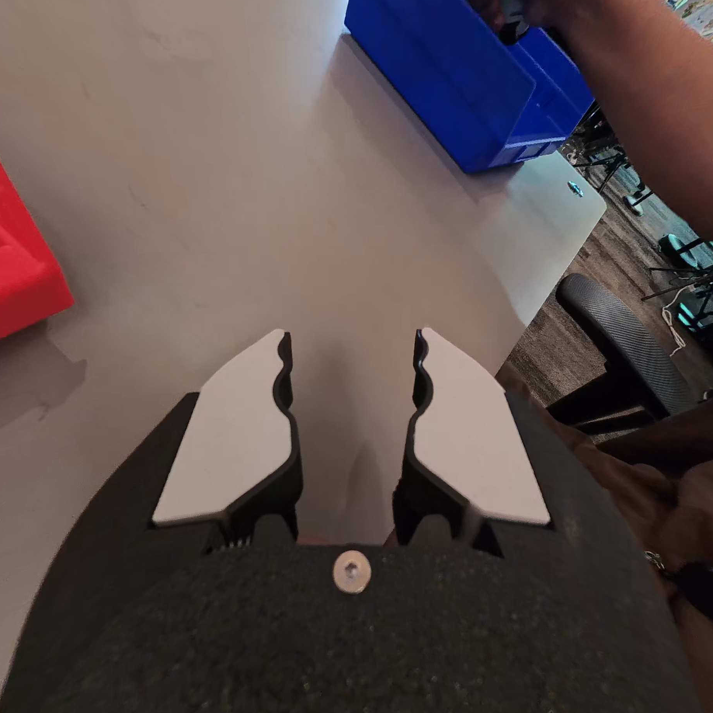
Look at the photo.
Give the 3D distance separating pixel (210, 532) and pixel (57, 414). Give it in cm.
12.7 cm or so.
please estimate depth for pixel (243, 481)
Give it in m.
Maybe 0.067 m.
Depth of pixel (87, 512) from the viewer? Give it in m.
It's roughly 0.061 m from the lens.
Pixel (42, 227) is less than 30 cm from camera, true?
Yes
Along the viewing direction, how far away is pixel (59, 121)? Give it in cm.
Somewhere near 19.0 cm.
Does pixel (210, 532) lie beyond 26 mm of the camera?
Yes
